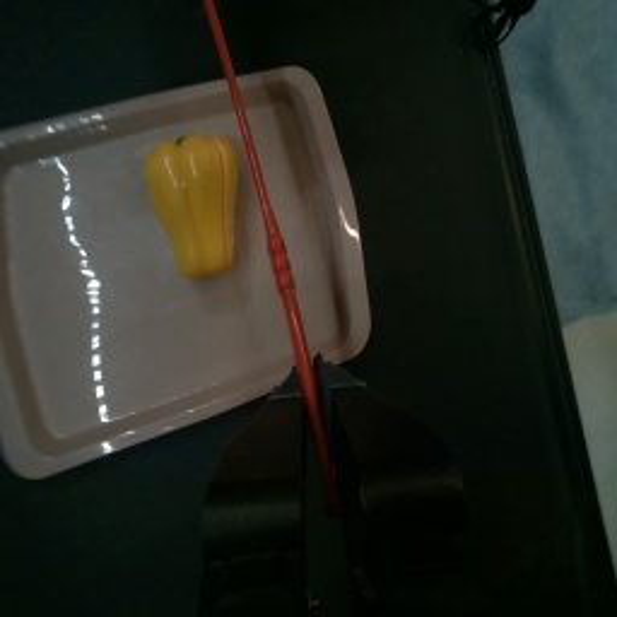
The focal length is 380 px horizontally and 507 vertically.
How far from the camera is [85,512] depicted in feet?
0.653

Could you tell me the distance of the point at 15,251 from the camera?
0.656ft

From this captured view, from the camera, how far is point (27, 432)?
0.636 ft

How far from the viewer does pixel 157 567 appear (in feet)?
0.671

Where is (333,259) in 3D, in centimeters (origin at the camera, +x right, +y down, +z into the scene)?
(1.5, -2.4, 23.0)

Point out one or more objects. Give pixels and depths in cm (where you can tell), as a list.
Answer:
- tray [97,314]: 20.6 cm
- squash [194,206]

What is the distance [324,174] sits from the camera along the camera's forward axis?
22.7cm

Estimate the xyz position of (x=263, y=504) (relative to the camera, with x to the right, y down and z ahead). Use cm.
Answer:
(-0.9, 2.7, 7.0)

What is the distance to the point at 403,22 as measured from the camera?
0.256m

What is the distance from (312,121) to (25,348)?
7.24 inches

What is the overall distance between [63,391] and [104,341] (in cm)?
2.8

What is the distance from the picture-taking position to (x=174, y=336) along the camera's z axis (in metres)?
0.212

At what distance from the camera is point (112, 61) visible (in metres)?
0.218

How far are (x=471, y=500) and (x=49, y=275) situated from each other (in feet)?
0.720

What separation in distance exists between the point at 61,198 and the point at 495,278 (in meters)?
0.267
